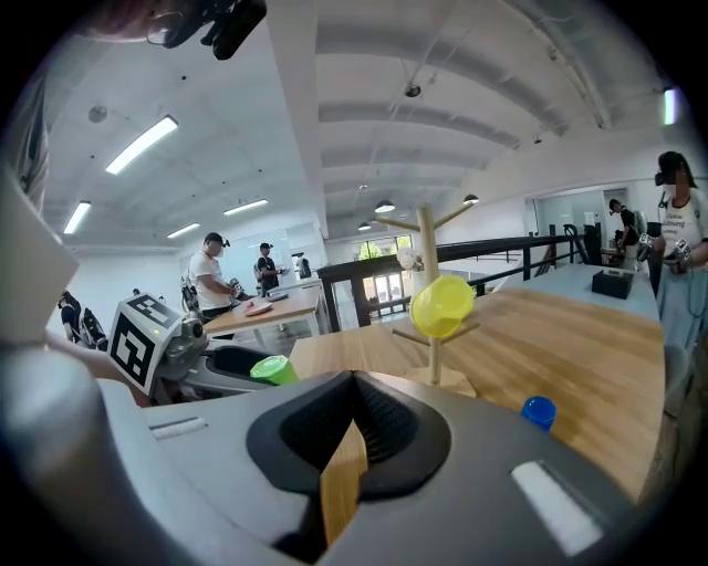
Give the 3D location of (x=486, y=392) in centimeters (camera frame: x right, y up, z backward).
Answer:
(25.7, -20.9, -24.3)

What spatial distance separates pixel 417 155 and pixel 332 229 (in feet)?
12.789

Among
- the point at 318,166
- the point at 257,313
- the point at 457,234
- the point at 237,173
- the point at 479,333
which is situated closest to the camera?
the point at 479,333

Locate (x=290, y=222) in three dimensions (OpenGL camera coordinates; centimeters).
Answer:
(-203.6, 201.4, -491.7)

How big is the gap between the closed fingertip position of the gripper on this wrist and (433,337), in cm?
20.3

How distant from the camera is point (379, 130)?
9.442ft

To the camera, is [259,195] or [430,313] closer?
[430,313]

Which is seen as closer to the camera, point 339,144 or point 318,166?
point 318,166

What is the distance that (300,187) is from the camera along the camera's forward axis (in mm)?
4514

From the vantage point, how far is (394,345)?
50.4 cm

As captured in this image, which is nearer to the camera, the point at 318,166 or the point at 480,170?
the point at 318,166

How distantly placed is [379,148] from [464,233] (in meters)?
4.895

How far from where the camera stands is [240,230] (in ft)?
15.209

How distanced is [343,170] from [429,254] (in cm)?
515.4

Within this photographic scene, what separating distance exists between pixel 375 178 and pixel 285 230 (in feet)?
10.992

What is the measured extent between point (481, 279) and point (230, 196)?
5.932 metres

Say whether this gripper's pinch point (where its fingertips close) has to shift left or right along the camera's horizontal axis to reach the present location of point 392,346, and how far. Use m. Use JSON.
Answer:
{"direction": "right", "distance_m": 0.125}

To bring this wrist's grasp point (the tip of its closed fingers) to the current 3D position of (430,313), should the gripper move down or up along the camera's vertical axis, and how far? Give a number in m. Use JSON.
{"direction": "up", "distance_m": 0.025}

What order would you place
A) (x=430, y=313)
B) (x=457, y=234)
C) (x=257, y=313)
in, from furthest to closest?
(x=457, y=234) > (x=257, y=313) > (x=430, y=313)

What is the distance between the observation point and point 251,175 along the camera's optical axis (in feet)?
11.137

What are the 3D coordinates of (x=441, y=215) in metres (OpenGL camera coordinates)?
(4.027, 3.299, -6.879)

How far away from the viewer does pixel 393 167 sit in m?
4.358

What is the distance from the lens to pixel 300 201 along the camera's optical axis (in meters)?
4.725

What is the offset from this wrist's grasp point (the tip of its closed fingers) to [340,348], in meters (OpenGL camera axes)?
(-0.042, -0.159, -0.440)

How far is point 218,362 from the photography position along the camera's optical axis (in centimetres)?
16.3

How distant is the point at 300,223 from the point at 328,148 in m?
2.420

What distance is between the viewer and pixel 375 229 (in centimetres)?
626.0
